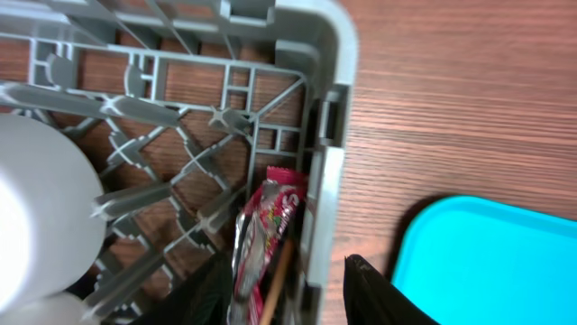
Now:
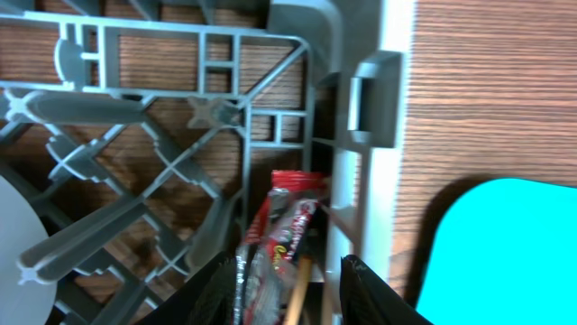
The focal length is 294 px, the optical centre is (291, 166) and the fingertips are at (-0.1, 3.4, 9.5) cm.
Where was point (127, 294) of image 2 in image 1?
[148, 257]
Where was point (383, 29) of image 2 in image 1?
[337, 67]
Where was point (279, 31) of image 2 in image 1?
[284, 66]
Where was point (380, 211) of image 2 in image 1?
[329, 194]
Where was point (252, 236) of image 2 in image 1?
[248, 209]
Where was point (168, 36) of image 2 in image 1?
[203, 66]
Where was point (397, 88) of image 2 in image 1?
[347, 108]
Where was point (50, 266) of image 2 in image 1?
[111, 208]
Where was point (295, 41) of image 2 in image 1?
[296, 75]
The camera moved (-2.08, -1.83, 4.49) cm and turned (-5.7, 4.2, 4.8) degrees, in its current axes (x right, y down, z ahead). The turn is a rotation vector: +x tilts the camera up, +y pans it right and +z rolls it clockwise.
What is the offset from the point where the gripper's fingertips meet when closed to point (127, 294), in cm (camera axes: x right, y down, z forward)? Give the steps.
In image 1: (148, 257)
Lens distortion: small
Corrected for the turn = (148, 257) rotated by (5.7, -4.2, -4.8) degrees = (132, 241)
Shift in y = 241 - 294 = -53 px
Pixels from centre = 241 - 166 = 75 px
Depth = (focal length * move down - pixels from centre * move ahead) / shift = (294 * (-1.83) - 75 * 4.49) / (-53) = (-538.02 - 336.75) / (-53) = -874.77 / (-53) = 16.5 cm
Right of the camera: about -9.3 cm
Down from the camera: about 7.3 cm
Offset = (right, down, depth) - fingertips = (-9.3, 7.3, 16.5) - (-0.1, 3.4, 9.5) = (-9.2, 3.9, 7.0) cm
Between the fingers? no
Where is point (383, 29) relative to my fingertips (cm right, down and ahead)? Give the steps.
In image 1: (337, 67)
Lens distortion: small
Corrected for the turn = (337, 67) rotated by (5.7, -4.2, -4.8) degrees = (307, 31)
Shift in x = 307 - 383 = -76 px
Pixels from centre = 307 - 291 = 16 px
Depth = (focal length * move right - pixels from centre * move ahead) / shift = (294 * (-2.08) - 16 * 4.49) / (-76) = (-611.52 - 71.84) / (-76) = -683.36 / (-76) = 9.0 cm
Right of the camera = (x - centre x) * depth / focal length = (383 - 291) * 9.0 / 294 = 2.8 cm
Down from the camera = (y - centre y) * depth / focal length = (29 - 166) * 9.0 / 294 = -4.2 cm
Offset = (right, down, depth) - fingertips = (2.8, -4.2, 9.0) - (-0.1, 3.4, 9.5) = (2.9, -7.6, -0.5) cm
Between the fingers? no
